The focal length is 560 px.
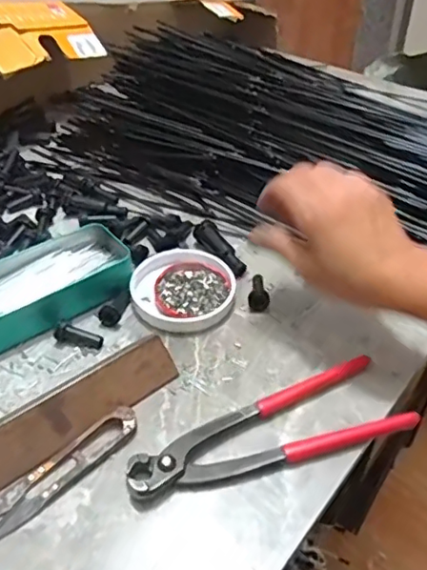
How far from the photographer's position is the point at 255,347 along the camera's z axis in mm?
454

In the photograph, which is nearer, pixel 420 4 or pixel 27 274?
pixel 27 274

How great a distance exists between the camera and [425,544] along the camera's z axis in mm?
1140

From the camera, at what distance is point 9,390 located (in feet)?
1.380

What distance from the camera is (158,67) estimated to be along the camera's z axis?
0.696 meters

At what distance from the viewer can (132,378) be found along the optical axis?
0.411 metres

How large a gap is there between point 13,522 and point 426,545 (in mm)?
1028

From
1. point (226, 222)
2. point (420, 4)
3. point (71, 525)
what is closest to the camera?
point (71, 525)

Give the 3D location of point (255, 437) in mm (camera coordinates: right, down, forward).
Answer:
(29, 104, 391)

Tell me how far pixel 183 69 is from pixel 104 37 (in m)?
0.139

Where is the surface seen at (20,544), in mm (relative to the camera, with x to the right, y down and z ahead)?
(-112, 150, 335)

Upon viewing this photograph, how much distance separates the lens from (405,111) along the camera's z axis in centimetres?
77.3

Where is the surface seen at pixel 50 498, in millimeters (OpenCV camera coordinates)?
(-101, 132, 356)

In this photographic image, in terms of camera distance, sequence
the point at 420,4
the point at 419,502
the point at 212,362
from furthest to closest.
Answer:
the point at 420,4
the point at 419,502
the point at 212,362

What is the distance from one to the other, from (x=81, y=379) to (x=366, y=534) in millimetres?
930

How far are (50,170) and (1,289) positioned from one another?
222 mm

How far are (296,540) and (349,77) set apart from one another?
2.342 feet

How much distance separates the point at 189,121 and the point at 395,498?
92.3 centimetres

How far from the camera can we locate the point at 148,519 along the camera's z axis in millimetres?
352

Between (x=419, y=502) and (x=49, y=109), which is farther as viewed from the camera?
(x=419, y=502)

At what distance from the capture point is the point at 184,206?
0.597m

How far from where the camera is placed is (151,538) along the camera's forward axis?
34.5 cm

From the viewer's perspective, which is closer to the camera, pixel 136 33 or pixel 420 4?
pixel 136 33
